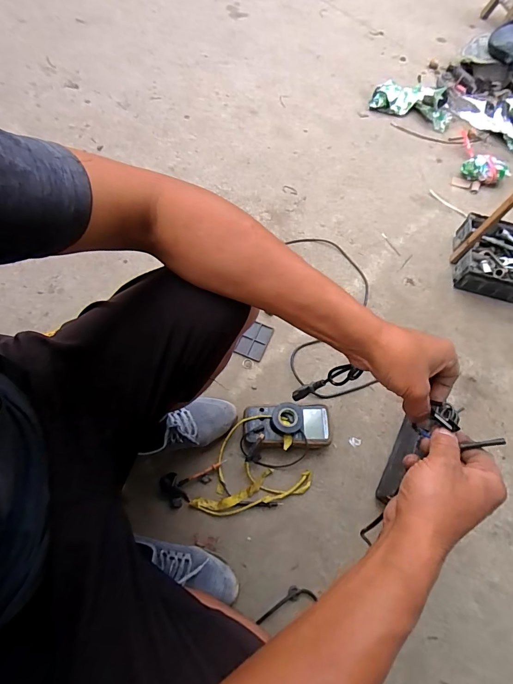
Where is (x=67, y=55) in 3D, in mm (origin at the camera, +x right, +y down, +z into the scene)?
(-614, -933, 1186)

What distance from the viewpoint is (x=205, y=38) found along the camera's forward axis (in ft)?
4.281

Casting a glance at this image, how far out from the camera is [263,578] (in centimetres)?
64.3

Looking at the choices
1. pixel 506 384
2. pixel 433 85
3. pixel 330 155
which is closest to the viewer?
pixel 506 384

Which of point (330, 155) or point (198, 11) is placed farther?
point (198, 11)

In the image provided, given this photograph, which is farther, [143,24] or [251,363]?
[143,24]

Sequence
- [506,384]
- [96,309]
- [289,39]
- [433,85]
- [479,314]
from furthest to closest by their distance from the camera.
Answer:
1. [289,39]
2. [433,85]
3. [479,314]
4. [506,384]
5. [96,309]

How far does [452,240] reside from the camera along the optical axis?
968 millimetres

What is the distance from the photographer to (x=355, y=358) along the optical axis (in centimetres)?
34.9

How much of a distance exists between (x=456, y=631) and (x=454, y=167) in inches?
45.06

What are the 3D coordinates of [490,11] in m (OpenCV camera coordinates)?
(0.901, -1.273, 1.405)

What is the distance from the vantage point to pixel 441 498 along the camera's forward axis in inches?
11.16

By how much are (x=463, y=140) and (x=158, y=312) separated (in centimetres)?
122.2

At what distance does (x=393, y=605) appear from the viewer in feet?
0.846

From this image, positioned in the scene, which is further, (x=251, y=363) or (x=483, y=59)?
(x=483, y=59)

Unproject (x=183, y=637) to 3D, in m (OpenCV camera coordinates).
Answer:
(-0.068, 0.273, 0.337)

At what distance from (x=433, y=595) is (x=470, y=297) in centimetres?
66.3

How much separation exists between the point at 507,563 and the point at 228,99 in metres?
1.387

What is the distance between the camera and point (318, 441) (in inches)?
28.24

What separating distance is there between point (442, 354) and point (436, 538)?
15.8 cm

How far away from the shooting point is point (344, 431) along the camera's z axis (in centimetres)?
76.8

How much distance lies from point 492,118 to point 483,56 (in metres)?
0.213

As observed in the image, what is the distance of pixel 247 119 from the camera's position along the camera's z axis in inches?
44.56
